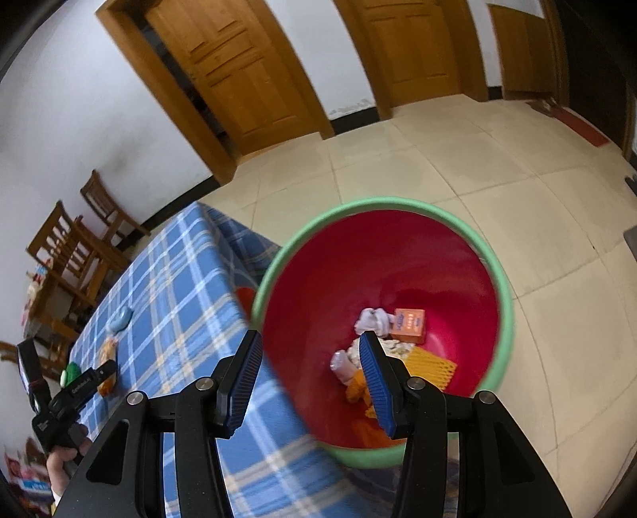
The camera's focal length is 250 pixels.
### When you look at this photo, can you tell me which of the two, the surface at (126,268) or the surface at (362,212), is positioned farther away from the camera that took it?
the surface at (126,268)

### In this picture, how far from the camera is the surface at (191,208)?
0.414 m

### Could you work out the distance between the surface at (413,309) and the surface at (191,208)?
0.432 m

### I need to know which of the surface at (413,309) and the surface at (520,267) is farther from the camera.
the surface at (520,267)

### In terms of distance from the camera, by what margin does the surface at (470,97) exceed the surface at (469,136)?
0.261 m

